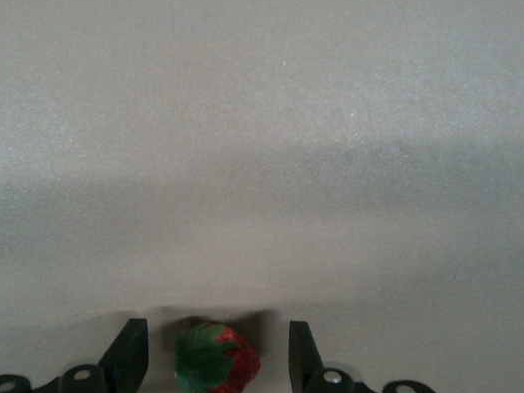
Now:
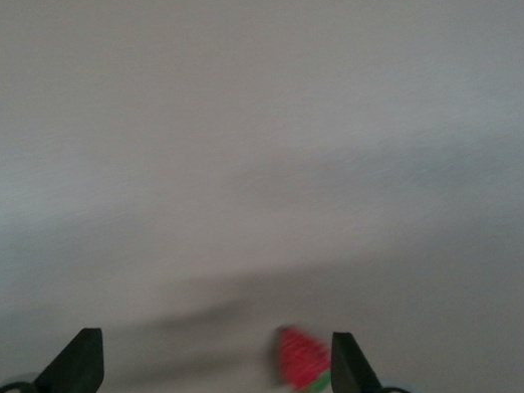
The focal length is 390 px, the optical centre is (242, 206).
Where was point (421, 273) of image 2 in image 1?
[277, 154]
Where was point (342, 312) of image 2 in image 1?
[153, 198]
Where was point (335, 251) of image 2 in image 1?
[148, 106]
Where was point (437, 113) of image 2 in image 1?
out of view
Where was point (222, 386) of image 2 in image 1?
out of view
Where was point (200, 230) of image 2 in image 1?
out of view
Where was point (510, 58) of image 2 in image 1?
out of view
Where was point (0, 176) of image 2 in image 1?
out of view
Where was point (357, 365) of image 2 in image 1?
on the gripper
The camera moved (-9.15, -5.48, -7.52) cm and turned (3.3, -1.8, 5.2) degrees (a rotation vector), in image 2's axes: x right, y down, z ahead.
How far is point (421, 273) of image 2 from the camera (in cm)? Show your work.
Same point in image 1: (277, 154)
Lens distortion: small
Corrected for the turn = (277, 154) rotated by (-3.3, 1.8, -5.2) degrees = (285, 173)
Shift in x = 285 - 421 = -136 px
Pixels from centre = 285 - 242 = 43 px
Depth = (focal length * move right - pixels from centre * move ahead) / shift = (390 * (-9.15) - 43 * (-7.52)) / (-136) = (-3568.5 - (-323.36)) / (-136) = -3245.14 / (-136) = 23.9 cm
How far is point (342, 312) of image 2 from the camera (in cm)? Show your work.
Same point in image 1: (153, 198)
Lens distortion: small
Corrected for the turn = (153, 198) rotated by (-3.3, 1.8, -5.2) degrees = (166, 228)
Shift in x = 166 - 342 = -176 px
Pixels from centre = 166 - 242 = -76 px
Depth = (focal length * move right - pixels from centre * move ahead) / shift = (390 * (-9.15) - (-76) * (-7.52)) / (-176) = (-3568.5 - 571.52) / (-176) = -4140.02 / (-176) = 23.5 cm
